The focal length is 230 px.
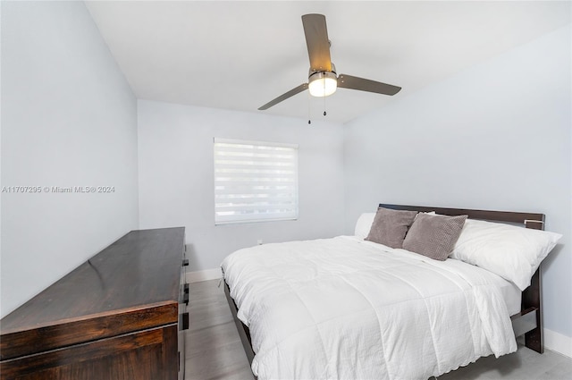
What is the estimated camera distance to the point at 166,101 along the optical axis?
10.4 feet

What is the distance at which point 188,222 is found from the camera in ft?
10.8

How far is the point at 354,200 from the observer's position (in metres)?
4.04

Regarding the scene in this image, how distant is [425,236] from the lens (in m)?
2.11

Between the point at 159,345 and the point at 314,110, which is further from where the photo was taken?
the point at 314,110

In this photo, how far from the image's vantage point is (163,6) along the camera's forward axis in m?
1.55

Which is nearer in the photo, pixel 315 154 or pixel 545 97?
pixel 545 97

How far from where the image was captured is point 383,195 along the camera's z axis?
3428mm

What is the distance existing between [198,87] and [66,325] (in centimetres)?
263

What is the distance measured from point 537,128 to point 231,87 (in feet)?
9.67

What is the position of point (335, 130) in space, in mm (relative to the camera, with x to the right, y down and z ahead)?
(909, -1097, 4234)

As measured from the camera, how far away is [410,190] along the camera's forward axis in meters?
3.03

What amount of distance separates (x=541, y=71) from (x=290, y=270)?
2606mm

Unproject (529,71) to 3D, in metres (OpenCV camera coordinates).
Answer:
(2.07, -1.01, 1.97)

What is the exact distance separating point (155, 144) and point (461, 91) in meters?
3.73

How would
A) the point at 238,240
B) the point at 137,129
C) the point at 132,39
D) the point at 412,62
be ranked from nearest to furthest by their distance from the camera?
the point at 132,39
the point at 412,62
the point at 137,129
the point at 238,240

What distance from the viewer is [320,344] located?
1093 millimetres

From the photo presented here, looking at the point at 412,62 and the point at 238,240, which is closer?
the point at 412,62

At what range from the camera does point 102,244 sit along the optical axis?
173 cm

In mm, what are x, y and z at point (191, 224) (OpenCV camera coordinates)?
(-1353, 500, 3316)

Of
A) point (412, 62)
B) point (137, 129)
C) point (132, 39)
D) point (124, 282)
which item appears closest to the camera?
point (124, 282)

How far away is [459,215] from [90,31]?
3.37 meters

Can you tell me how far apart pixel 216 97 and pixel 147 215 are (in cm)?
182
